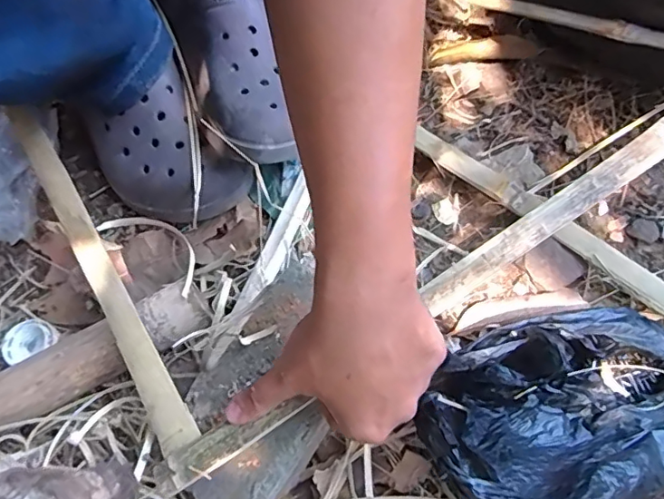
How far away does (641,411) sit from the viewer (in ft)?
1.196

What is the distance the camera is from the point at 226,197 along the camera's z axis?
46.9 centimetres

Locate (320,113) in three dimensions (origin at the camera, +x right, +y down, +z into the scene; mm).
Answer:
(-5, -61, 243)

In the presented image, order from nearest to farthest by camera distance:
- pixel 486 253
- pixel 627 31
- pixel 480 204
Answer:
pixel 486 253, pixel 627 31, pixel 480 204

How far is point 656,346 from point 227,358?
1.011 feet

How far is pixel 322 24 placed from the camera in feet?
0.744

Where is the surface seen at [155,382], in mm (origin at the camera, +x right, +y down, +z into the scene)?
(-117, 89, 367)

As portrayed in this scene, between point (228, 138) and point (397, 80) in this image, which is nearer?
point (397, 80)

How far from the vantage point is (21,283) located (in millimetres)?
499

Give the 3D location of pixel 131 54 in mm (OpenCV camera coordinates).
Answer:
(-160, -157, 450)

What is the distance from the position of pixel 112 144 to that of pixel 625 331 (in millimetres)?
444

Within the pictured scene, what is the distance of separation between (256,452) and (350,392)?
0.107m

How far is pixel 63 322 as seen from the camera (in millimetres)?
473

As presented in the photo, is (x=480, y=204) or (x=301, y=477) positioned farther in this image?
(x=480, y=204)

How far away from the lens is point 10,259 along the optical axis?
0.505 meters

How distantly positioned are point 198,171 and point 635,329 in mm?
365

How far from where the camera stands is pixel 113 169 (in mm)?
490

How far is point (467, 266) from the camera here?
0.331 metres

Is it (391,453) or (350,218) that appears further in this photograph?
(391,453)

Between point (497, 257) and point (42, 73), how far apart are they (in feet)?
1.028

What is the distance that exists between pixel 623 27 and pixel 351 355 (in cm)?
32.9

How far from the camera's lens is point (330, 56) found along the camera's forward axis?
0.230 meters

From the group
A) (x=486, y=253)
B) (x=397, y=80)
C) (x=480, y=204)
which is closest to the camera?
(x=397, y=80)
